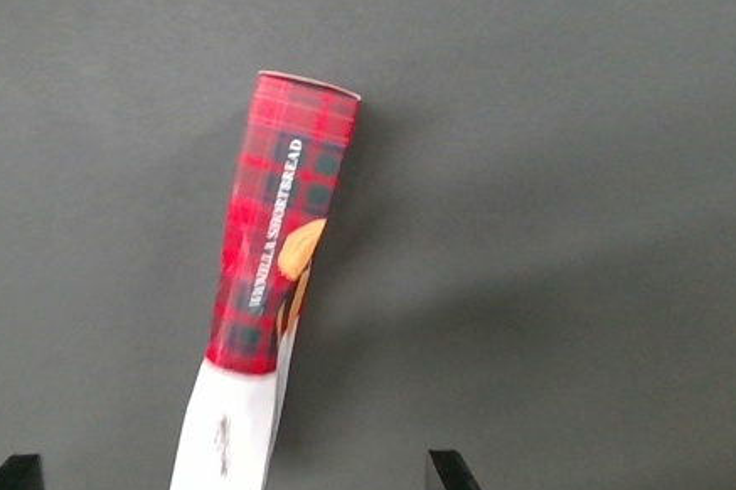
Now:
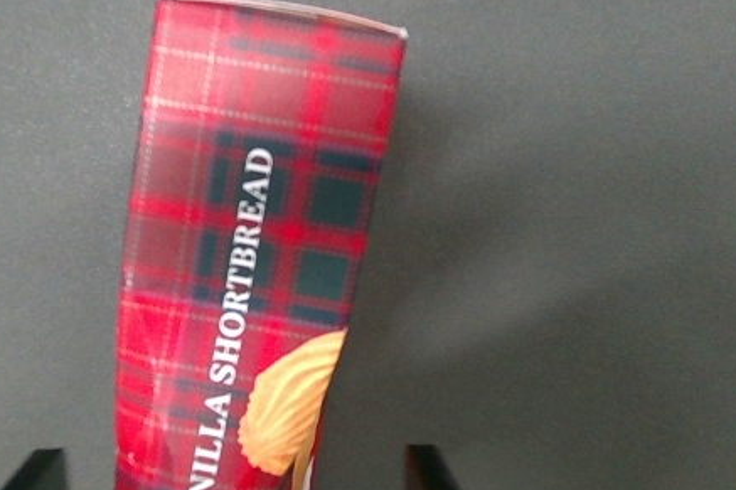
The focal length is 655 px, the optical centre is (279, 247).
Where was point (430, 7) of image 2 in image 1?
[385, 60]
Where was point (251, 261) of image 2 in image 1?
[289, 187]
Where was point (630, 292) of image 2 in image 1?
[487, 234]
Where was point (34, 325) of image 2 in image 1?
[135, 229]
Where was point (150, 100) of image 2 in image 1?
[252, 115]
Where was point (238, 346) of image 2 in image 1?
[280, 221]
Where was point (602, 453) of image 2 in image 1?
[465, 328]
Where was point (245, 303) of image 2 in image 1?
[284, 205]
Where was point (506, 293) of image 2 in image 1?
[416, 229]
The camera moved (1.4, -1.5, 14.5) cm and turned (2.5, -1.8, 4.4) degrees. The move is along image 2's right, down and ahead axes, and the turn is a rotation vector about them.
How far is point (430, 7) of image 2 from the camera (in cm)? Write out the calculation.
Same point in image 1: (385, 60)
Lens distortion: small
With the camera's turn undone = (385, 60) rotated by (-2.5, 1.8, -4.4) degrees = (391, 81)
Disparity in y = 81 - 7 = 74 px
Pixels from centre = 81 - 247 = -166 px
Depth = (focal length * move down - pixels from centre * move ahead) / disparity = (655 * (-1.5) - (-166) * 14.5) / 74 = (-982.5 - (-2407)) / 74 = 1424.5 / 74 = 19.2 cm
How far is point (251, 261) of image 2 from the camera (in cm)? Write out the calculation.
Same point in image 1: (289, 187)
Lens distortion: small
With the camera's turn undone = (289, 187) rotated by (-2.5, 1.8, -4.4) degrees = (306, 214)
Disparity in x = 306 - 251 = 55 px
Pixels from centre = 306 - 279 = 27 px
Depth = (focal length * move right - pixels from centre * move ahead) / disparity = (655 * 1.4 - 27 * 14.5) / 55 = (917 - 391.5) / 55 = 525.5 / 55 = 9.6 cm
